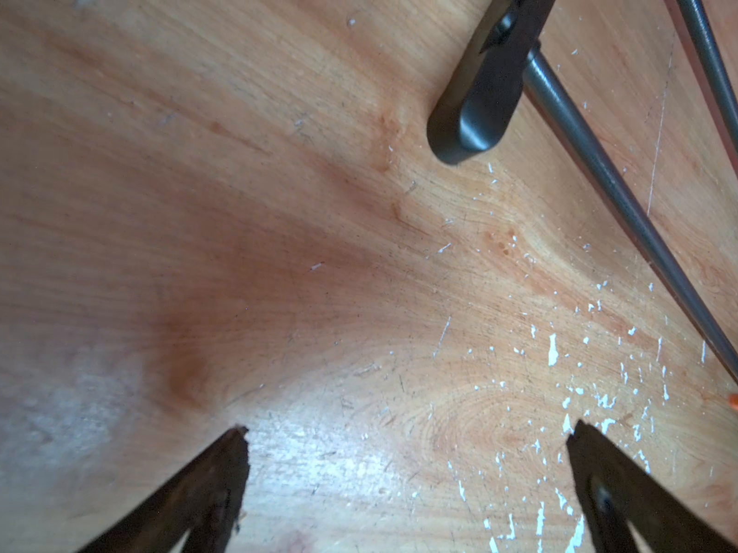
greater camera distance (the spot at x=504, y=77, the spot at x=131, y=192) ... The spot at x=504, y=77
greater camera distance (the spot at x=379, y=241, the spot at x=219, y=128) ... The spot at x=379, y=241
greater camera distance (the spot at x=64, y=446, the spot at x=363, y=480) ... The spot at x=363, y=480
